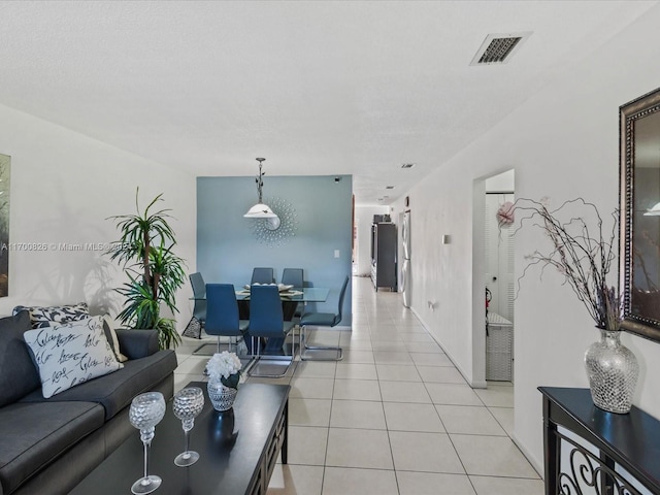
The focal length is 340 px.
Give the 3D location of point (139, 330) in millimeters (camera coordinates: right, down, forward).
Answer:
(-1658, 723, 2969)

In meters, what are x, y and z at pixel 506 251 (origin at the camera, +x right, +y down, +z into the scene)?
(1.93, 0.04, 3.73)

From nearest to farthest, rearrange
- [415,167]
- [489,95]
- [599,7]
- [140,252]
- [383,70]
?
[599,7] < [383,70] < [489,95] < [140,252] < [415,167]

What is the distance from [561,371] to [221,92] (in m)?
2.67

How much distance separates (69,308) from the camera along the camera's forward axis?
8.89ft

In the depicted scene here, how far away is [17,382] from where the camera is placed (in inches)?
83.0

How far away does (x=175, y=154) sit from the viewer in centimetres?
397

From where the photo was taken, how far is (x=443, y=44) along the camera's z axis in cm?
165

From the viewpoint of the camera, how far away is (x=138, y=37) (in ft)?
5.22

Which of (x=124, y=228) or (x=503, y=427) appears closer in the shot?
(x=503, y=427)

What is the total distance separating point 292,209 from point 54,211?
125 inches

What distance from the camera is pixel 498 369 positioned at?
11.5ft

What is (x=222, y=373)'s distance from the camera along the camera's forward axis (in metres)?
1.89

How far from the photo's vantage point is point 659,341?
1291 millimetres

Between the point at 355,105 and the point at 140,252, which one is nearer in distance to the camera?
the point at 355,105

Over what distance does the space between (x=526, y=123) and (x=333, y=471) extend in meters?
2.64

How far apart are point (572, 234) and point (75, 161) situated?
394 centimetres

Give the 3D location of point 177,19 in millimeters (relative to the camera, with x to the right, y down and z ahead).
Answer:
(-647, -972, 1449)

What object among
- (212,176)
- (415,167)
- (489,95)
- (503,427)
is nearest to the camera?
(489,95)

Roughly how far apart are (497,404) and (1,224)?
166 inches

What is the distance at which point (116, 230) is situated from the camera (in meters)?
3.68

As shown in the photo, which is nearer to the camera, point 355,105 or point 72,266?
point 355,105

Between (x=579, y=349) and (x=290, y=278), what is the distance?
13.3 ft
